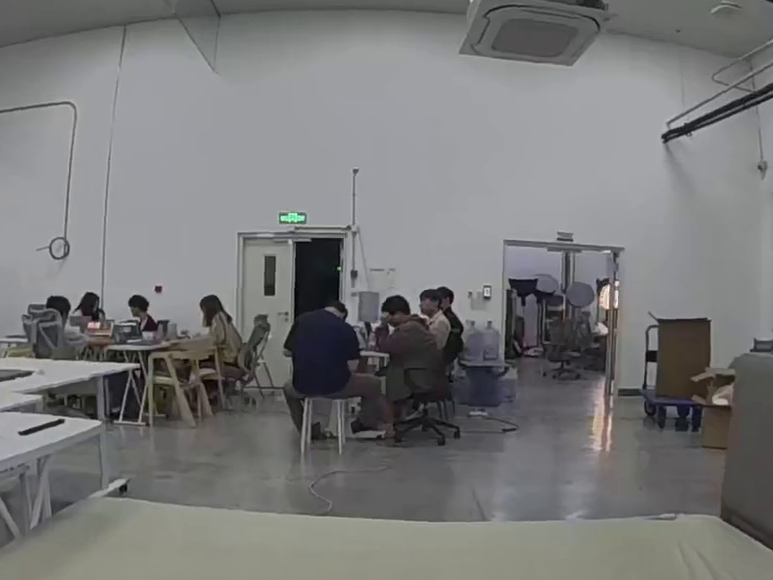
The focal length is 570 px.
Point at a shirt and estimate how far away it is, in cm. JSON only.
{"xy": [323, 348], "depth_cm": 404.9}
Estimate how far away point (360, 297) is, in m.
7.26
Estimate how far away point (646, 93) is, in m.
7.14
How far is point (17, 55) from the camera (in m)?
7.14
